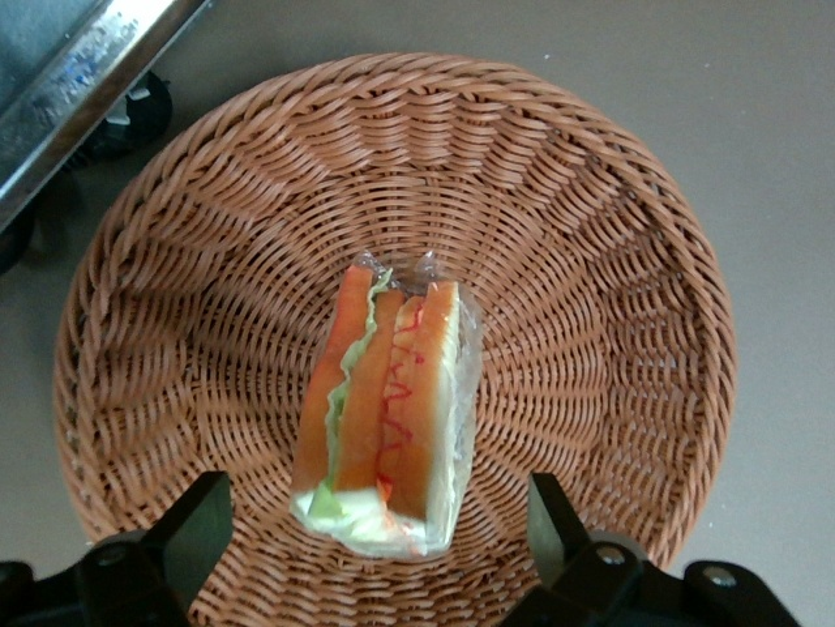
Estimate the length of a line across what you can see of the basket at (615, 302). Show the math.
Real size ≈ 28.3 cm
Opposite edges: (58, 339), (735, 339)
Apparent size = 735 - 58 = 677 px
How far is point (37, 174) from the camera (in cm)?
16.5
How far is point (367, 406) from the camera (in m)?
0.162
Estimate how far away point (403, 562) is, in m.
0.273
